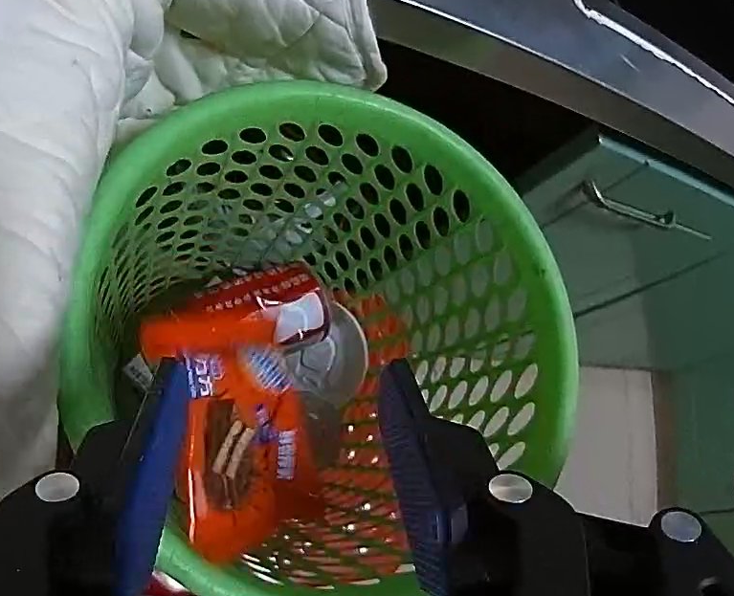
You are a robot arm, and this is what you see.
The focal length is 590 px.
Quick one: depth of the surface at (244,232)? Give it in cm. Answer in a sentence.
The distance from the camera to the surface at (244,232) is 40.8 centimetres.

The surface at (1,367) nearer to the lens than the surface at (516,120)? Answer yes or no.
Yes

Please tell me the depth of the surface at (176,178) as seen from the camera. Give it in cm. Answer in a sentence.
Seen from the camera, the surface at (176,178) lies at a depth of 28.1 centimetres.

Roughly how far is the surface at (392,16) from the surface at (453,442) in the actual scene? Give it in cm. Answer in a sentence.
The segment joining the surface at (392,16) and the surface at (453,442) has a length of 24.3 centimetres.

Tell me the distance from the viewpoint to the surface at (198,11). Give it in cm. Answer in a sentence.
Along the camera's viewing axis, the surface at (198,11) is 24.4 centimetres out.

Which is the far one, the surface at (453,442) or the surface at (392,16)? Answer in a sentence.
Of the surface at (453,442) and the surface at (392,16), the more remote from the camera is the surface at (392,16).

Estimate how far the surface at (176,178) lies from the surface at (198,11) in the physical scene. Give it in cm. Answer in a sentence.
The 3D distance between the surface at (198,11) and the surface at (176,178) comes to 8.4 centimetres.

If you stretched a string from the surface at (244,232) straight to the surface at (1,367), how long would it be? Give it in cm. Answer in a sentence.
The distance of the surface at (244,232) from the surface at (1,367) is about 28.0 centimetres.

